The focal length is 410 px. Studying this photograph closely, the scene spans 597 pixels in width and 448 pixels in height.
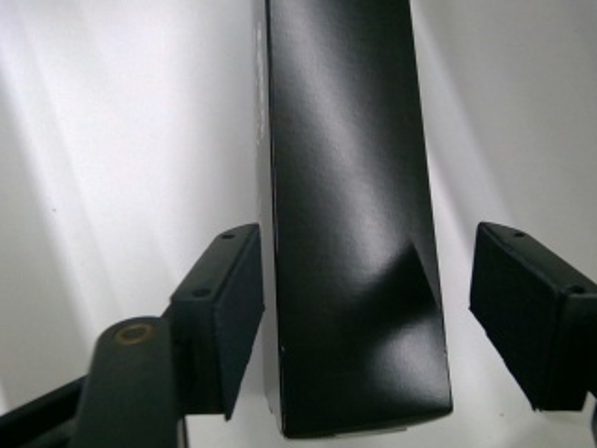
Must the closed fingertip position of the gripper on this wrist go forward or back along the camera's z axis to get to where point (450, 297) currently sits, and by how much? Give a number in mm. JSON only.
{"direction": "forward", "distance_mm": 68}

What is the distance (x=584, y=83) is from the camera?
0.13 metres

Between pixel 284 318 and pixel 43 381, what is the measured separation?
0.09 meters

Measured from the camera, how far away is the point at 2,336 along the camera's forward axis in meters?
0.13

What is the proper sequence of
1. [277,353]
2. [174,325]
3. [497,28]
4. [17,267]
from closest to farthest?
[174,325] → [277,353] → [17,267] → [497,28]

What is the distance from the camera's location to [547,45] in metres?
0.14

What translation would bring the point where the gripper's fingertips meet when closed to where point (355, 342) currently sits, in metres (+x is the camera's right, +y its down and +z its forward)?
(-0.003, 0.026, -0.002)

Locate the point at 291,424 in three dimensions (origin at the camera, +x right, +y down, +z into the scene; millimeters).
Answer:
(-1, 51, 103)

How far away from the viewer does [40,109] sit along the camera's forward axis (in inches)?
6.33

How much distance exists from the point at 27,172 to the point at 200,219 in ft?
0.20

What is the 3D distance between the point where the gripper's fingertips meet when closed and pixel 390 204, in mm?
16

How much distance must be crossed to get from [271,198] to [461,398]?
13.5 centimetres

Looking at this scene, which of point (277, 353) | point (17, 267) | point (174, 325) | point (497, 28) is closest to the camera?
point (174, 325)

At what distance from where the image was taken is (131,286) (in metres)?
0.16

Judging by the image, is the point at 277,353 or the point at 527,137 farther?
the point at 527,137

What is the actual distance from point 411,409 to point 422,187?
63mm

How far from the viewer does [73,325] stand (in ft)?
0.49

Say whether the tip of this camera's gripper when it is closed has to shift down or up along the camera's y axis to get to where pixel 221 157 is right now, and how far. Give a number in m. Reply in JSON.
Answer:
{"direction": "up", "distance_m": 0.034}

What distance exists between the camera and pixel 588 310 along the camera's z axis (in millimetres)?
63

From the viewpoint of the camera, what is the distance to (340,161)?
11.7 centimetres

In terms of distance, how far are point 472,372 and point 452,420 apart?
0.074ft

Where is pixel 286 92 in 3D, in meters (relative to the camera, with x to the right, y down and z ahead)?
(-0.003, -0.038, 0.119)

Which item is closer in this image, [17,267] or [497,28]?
[17,267]

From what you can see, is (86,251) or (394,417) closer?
(394,417)

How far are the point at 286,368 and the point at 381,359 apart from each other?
2.6 centimetres

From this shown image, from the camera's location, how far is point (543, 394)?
69 mm

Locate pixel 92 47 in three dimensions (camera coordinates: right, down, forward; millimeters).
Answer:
(-82, -70, 168)
